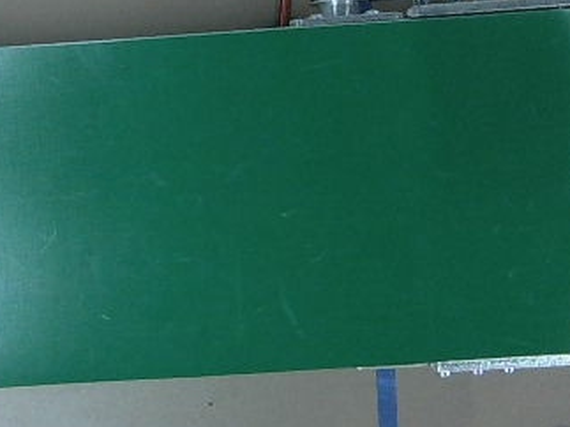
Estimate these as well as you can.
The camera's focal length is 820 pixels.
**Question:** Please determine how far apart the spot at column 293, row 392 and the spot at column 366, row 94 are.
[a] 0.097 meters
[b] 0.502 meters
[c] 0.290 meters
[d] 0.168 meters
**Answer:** [d] 0.168 meters

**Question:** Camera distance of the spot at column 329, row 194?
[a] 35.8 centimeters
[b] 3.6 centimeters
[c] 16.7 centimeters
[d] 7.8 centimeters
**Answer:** [a] 35.8 centimeters

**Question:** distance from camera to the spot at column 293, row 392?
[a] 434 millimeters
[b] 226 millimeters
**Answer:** [a] 434 millimeters

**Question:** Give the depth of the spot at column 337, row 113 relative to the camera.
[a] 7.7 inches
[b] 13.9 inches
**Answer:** [b] 13.9 inches

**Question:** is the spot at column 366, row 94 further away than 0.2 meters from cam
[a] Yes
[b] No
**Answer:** [a] Yes

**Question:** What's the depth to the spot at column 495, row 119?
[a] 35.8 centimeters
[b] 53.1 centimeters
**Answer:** [a] 35.8 centimeters

